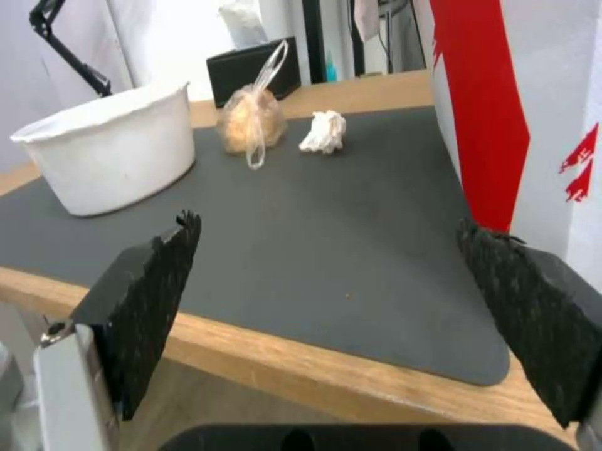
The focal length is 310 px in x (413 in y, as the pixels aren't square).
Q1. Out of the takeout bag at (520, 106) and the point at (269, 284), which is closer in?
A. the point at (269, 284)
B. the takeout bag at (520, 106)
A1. B

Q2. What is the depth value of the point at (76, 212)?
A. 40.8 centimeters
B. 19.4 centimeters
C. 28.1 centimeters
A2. A

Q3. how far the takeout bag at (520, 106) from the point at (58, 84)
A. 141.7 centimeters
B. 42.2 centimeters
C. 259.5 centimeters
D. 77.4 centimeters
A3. A

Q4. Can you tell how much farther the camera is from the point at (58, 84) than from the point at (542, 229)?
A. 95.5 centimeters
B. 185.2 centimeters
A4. A

